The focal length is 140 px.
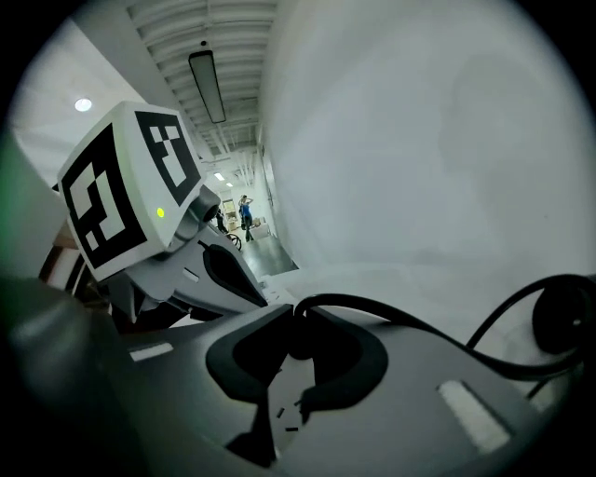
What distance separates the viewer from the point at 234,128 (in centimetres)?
203.7

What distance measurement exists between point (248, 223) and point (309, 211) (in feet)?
15.32

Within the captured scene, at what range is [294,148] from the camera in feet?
2.92

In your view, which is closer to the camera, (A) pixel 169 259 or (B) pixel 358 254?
(A) pixel 169 259

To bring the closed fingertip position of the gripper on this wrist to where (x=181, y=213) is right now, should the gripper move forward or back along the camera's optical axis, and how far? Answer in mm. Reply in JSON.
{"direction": "back", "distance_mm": 43}

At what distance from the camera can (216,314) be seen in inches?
3.58

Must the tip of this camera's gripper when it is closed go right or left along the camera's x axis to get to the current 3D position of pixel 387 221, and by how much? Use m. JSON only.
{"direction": "right", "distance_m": 0.264}

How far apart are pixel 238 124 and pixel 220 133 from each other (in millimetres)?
463

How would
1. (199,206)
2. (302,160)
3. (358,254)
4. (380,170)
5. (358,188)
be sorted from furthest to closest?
(302,160) > (358,254) > (358,188) > (380,170) > (199,206)

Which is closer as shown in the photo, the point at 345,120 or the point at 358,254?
the point at 345,120

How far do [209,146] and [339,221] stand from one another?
3.81 m

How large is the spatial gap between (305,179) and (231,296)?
0.87 metres

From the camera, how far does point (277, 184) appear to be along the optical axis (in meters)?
1.71

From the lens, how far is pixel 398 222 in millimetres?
327

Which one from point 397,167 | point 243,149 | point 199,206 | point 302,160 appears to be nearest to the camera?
point 199,206

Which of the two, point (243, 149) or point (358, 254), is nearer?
point (358, 254)

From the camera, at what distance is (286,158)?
3.714 feet

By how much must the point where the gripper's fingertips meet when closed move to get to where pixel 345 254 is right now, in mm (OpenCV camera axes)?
(230, 39, 530)

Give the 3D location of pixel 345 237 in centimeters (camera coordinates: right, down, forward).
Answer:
(20.9, 0.9, 61.2)

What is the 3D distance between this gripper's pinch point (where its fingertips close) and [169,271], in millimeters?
87

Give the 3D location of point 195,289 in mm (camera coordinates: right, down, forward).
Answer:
(-69, 36, 78)

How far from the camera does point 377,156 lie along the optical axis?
1.082ft

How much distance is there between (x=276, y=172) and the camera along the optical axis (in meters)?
1.64

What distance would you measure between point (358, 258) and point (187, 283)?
22.44 inches

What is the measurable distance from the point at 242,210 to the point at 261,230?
3.428 feet

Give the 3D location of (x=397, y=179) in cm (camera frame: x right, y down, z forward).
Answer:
(24.8, -14.1, 29.6)

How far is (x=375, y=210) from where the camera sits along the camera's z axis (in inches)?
15.66
